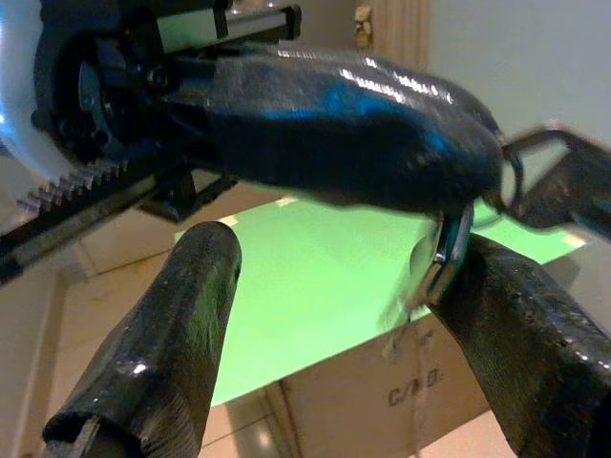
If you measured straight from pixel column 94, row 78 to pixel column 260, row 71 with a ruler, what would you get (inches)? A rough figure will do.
2in

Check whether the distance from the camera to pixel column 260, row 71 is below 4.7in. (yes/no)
yes

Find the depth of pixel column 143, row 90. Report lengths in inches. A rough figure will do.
3in

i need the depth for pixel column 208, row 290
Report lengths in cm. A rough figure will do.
7cm

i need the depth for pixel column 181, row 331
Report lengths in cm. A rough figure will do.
6cm

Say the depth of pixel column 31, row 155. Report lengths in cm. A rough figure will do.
10cm

